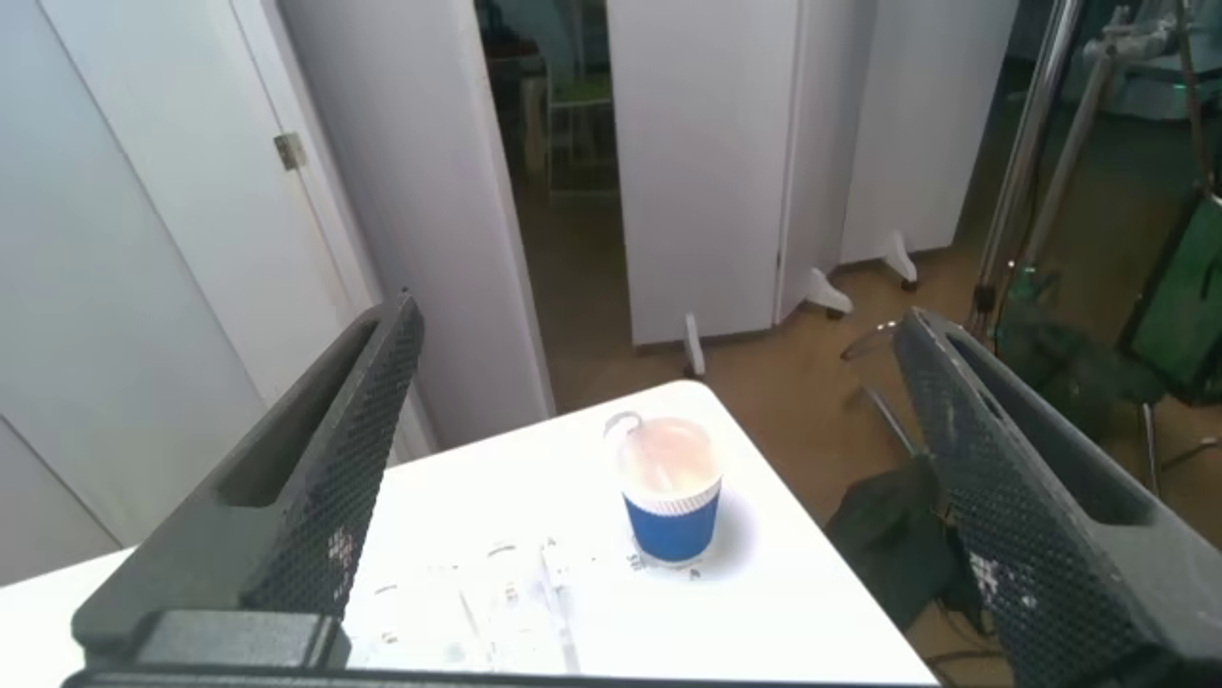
Q: open gripper how much for the cup located at x=669, y=467 (cm)?
A: Something like 6.6 centimeters.
Q: The cup located at x=669, y=467: how long (cm)?
A: It's 10.0 centimeters long.
Q: camera to the cup located at x=669, y=467 distance pls
(in cm)
A: Somewhere near 41.4 centimeters.
